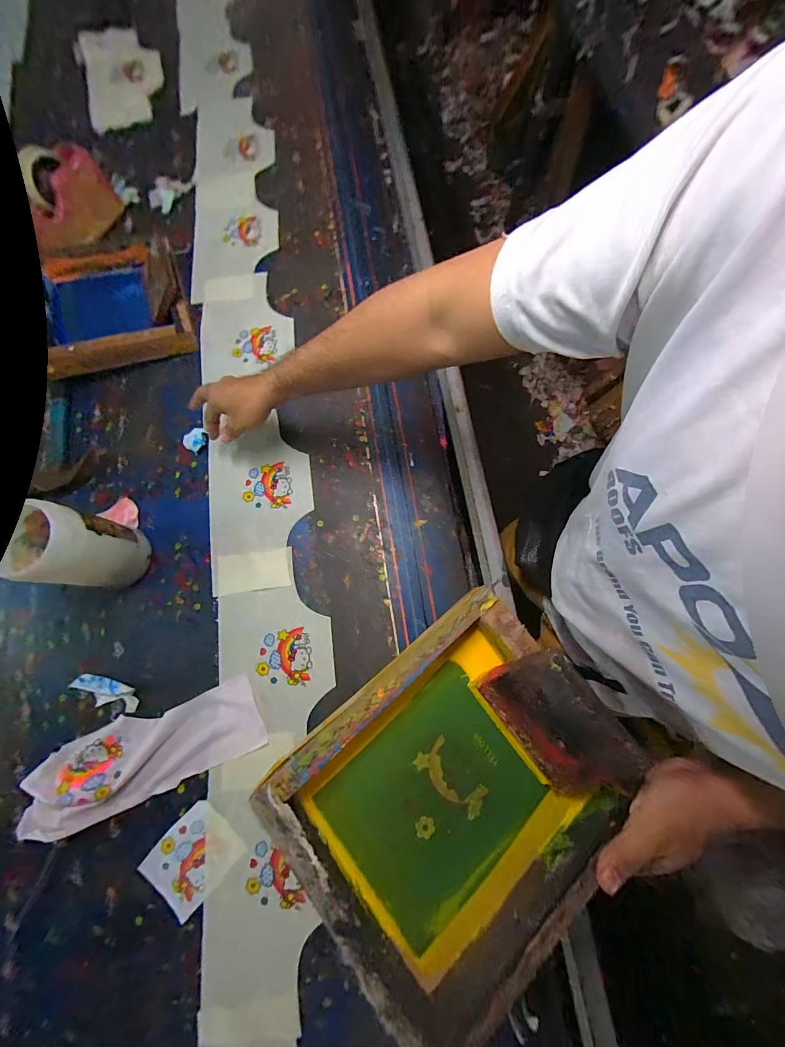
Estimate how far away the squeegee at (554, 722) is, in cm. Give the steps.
Edge pixels: (517, 658), (631, 796)
Physical size ≈ 16.2 cm
Size in the image = √((631 − 517)² + (796 − 658)²) = 179 px
Focal length ≈ 360 px
Depth = focal length × physical size / size in the image = 360 × 16.2 / 179 = 32.6 cm
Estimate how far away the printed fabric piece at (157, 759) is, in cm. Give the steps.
Edge pixels: (15, 831), (262, 719)
Physical size ≈ 37.1 cm
Size in the image = √((262 − 15)² + (831 − 719)²) = 271 px
Depth = focal length × physical size / size in the image = 360 × 37.1 / 271 = 49.3 cm
